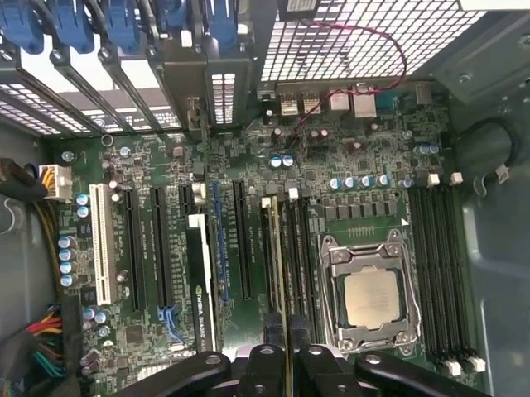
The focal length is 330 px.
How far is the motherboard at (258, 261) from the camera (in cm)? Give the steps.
Real span ≈ 31.5 cm
Opposite edges: (62, 286), (463, 237)
Span in pixels = sqrt((463 - 62)^2 + (286 - 237)^2) = 404 px
Depth = focal length * real span / span in pixels = 330 * 31.5 / 404 = 25.7 cm
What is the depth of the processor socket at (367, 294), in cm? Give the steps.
Real span ≈ 7.5 cm
Opposite edges: (323, 298), (413, 290)
Span in pixels = sqrt((413 - 323)^2 + (298 - 290)^2) = 90 px
Depth = focal length * real span / span in pixels = 330 * 7.5 / 90 = 27.5 cm
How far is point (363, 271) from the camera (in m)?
0.26
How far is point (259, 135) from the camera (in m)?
0.26
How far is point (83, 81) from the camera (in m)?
0.16
